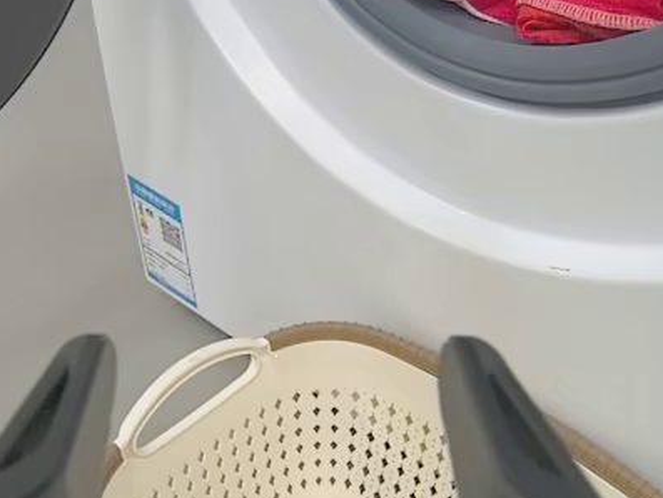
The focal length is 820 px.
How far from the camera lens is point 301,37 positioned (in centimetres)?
48.2

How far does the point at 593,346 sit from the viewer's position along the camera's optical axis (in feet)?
1.38

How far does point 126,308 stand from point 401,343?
33.8cm

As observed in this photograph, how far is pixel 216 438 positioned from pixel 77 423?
0.43 metres

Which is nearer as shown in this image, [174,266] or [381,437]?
[381,437]

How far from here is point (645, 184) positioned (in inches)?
15.04

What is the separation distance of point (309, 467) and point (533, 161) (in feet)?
0.90

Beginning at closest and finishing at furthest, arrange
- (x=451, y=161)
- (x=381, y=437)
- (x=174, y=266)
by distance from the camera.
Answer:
1. (x=451, y=161)
2. (x=381, y=437)
3. (x=174, y=266)

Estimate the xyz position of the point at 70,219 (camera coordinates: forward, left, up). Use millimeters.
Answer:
(867, 284, 32)

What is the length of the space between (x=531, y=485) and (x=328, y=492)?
51.5 centimetres

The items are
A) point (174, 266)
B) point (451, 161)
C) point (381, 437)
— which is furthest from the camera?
point (174, 266)

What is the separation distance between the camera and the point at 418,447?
1.732ft

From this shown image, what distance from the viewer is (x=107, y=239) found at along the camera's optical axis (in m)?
0.84

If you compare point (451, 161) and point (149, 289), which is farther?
point (149, 289)

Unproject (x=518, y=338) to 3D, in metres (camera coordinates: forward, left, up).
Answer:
(0.452, -0.099, -0.049)

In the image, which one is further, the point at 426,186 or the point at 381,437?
the point at 381,437

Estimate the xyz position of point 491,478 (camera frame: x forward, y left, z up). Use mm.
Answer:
(87, -17, -24)

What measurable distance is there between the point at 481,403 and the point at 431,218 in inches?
14.62

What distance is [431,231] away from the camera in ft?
1.50

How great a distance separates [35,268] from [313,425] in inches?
15.37

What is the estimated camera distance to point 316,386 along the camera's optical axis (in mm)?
534

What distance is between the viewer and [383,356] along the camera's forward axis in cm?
51.3

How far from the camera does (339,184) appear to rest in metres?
0.49
